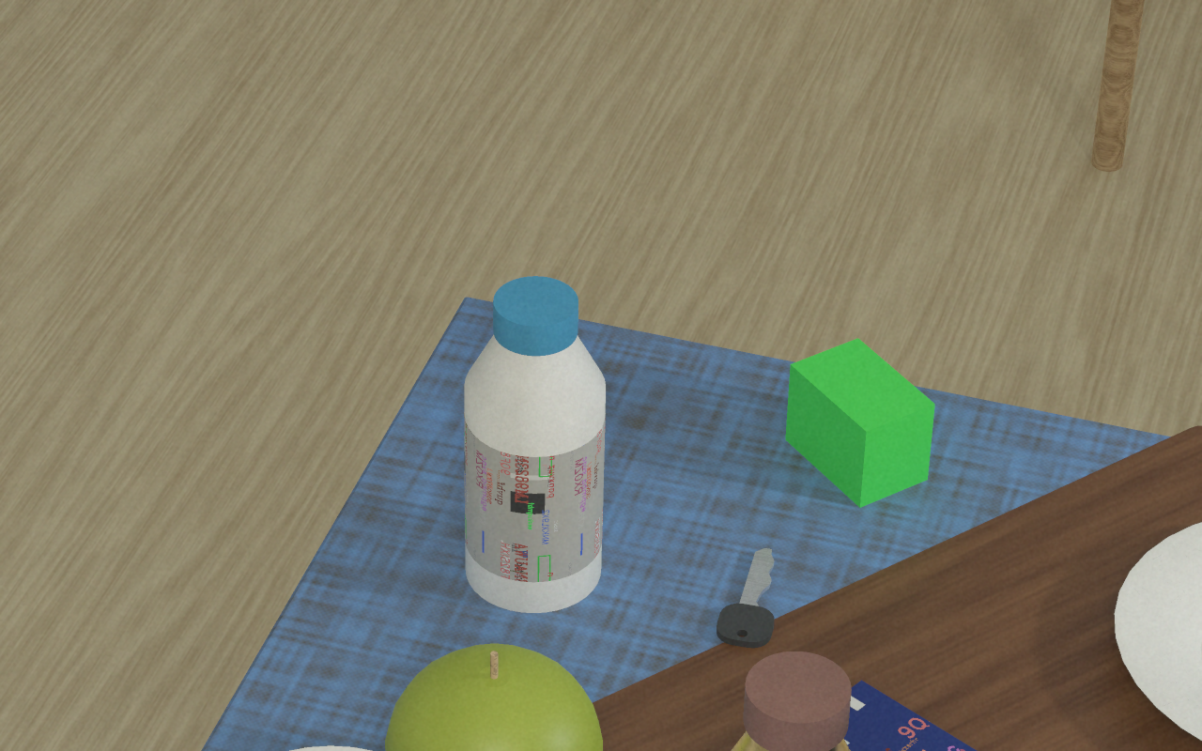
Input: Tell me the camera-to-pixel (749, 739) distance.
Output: 1.0 m
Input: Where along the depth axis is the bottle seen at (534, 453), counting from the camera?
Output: 1.2 m
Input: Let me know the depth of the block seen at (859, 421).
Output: 1.3 m
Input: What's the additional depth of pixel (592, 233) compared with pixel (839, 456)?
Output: 1.6 m
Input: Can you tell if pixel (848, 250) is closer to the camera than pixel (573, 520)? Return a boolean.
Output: false
